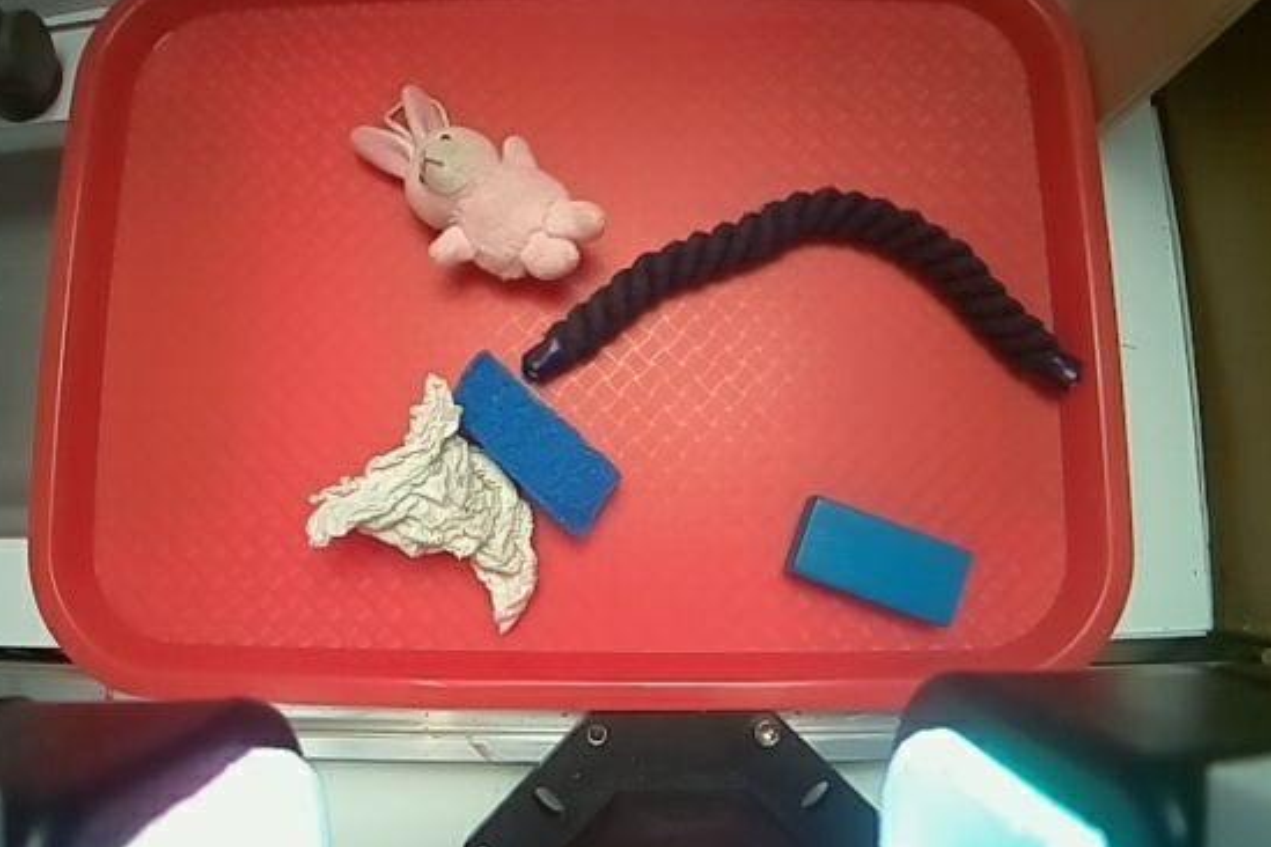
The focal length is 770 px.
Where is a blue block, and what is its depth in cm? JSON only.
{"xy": [878, 561], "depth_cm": 27.8}
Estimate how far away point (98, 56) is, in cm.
31.2
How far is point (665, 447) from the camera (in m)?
0.296
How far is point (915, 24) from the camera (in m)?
0.306
